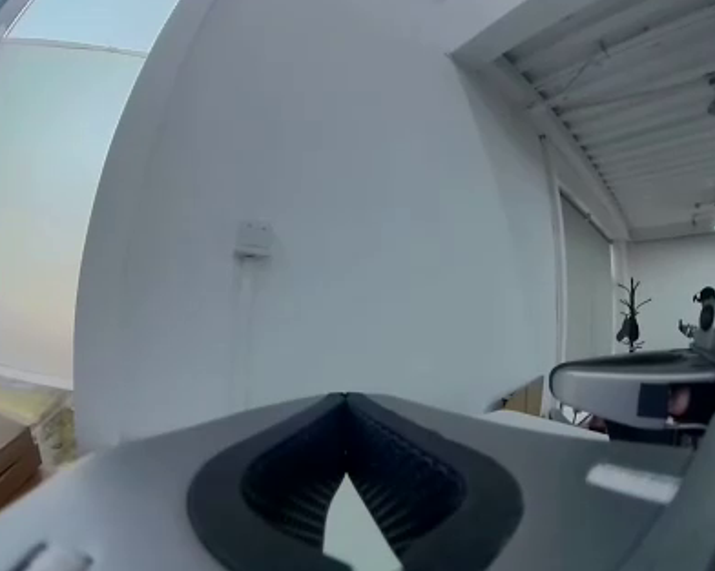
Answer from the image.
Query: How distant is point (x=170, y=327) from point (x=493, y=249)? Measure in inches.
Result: 49.3in.
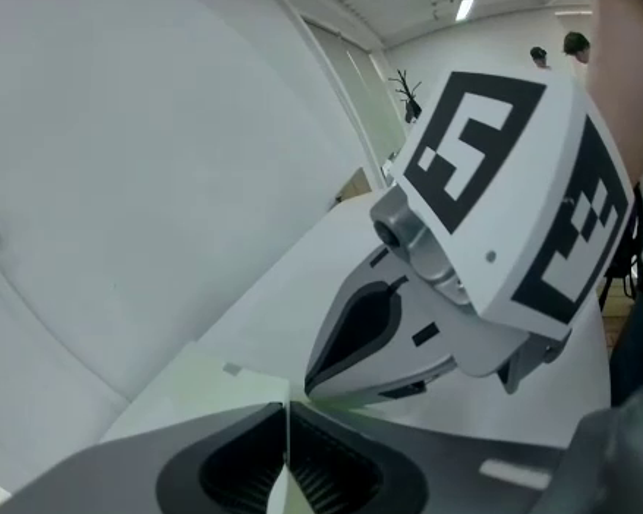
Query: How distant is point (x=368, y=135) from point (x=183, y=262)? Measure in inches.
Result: 66.0in.
